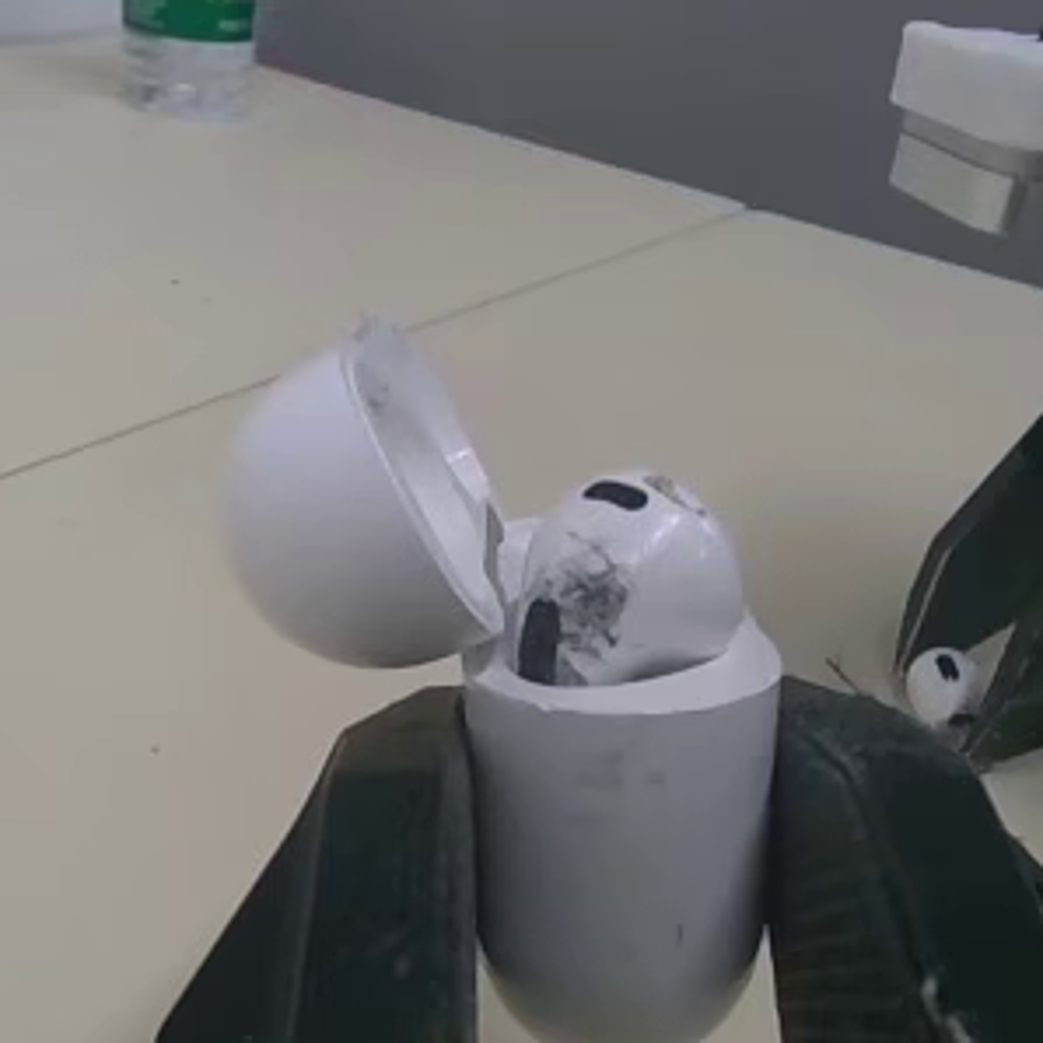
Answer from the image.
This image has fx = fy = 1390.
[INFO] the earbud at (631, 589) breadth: 1.3 centimetres
